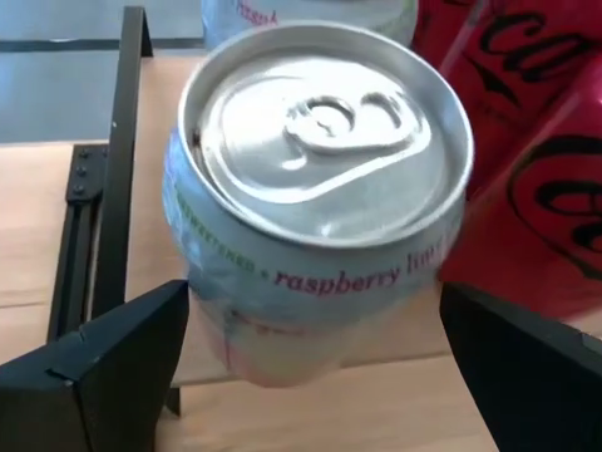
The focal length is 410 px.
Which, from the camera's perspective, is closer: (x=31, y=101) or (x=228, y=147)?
(x=228, y=147)

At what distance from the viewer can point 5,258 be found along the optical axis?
326 mm

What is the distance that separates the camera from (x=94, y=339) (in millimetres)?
68

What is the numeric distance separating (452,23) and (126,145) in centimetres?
16.3

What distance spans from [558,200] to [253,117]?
0.311 feet

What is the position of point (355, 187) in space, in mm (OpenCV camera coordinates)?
(10, -7, 78)

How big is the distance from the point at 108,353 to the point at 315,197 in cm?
4.5

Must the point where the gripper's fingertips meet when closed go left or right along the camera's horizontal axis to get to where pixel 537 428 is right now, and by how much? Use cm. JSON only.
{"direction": "right", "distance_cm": 3.8}

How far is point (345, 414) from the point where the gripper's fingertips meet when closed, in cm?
23.0

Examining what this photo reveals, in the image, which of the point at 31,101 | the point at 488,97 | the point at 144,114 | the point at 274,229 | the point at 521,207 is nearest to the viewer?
the point at 274,229

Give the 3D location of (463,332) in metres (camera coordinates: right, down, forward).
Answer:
(0.038, 0.025, 0.097)

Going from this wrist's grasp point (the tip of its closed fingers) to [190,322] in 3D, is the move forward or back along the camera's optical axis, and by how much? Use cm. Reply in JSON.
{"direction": "forward", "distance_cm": 6.7}

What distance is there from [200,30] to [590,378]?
2.040m

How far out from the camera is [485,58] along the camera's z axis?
154mm

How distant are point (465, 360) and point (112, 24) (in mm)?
2109

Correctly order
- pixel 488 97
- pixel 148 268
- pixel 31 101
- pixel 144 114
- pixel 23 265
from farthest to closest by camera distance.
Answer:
pixel 31 101 > pixel 23 265 > pixel 144 114 > pixel 148 268 > pixel 488 97

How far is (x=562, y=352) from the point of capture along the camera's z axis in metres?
0.069

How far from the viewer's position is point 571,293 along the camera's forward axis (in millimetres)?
142

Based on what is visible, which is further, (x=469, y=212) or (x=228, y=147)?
(x=469, y=212)

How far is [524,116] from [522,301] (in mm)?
71

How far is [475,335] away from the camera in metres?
0.092

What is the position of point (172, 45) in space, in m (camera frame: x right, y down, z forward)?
(-0.563, -0.786, 1.747)

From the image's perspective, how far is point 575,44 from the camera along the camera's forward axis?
0.133 metres

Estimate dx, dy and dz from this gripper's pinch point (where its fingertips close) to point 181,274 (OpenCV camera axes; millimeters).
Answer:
(-61, 2, 77)

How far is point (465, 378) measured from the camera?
0.097 meters

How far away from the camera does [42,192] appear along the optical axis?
35.6 centimetres

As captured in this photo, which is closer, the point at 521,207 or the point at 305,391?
the point at 521,207
